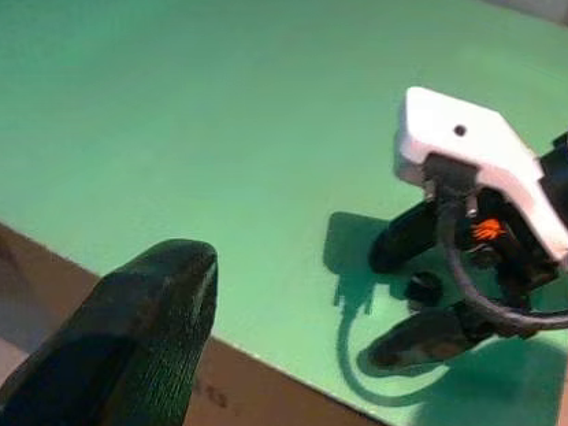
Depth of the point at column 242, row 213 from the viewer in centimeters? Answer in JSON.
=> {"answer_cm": 35.6}
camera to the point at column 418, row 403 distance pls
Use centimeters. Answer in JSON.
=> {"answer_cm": 28.6}
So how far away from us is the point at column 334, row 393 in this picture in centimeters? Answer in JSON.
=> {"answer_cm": 28.8}
